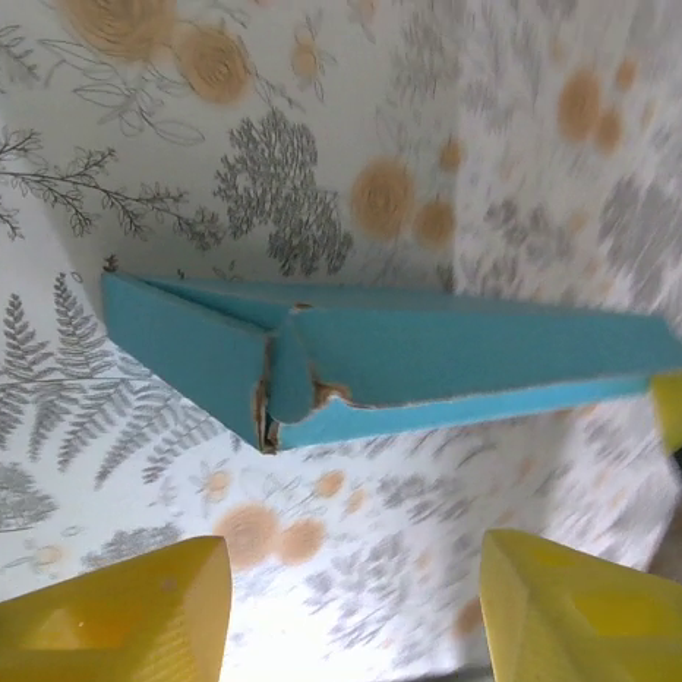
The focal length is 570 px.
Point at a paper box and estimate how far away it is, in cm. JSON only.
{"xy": [297, 365], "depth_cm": 12.4}
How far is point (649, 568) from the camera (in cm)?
74.0
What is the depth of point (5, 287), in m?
0.21
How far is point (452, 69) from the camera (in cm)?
30.2
